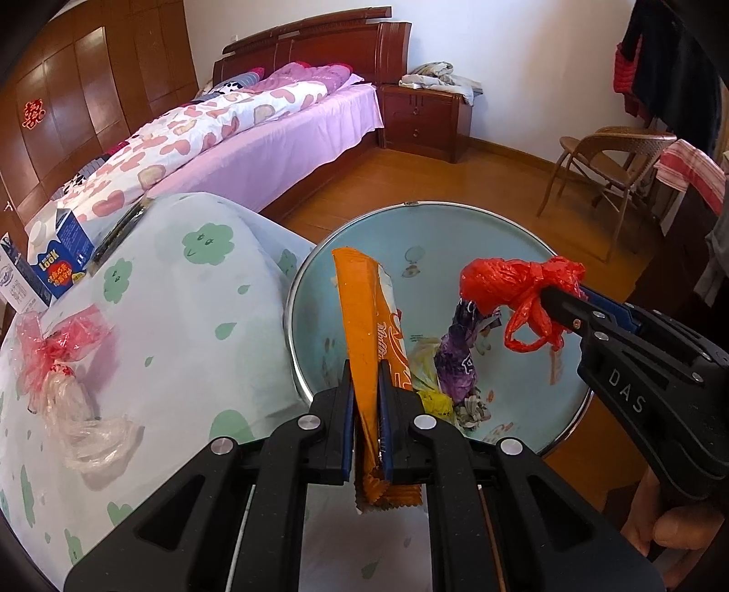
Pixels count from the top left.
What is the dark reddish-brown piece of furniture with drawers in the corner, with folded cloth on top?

It is a wooden nightstand.

Check the photo: how much farther is the yellow scrap seen at x=435, y=402 than the pale tablecloth seen at x=182, y=319? Tell me briefly.

12.4 cm more distance.

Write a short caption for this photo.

Grippers handling litter in a bedroom

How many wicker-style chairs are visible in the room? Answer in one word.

One

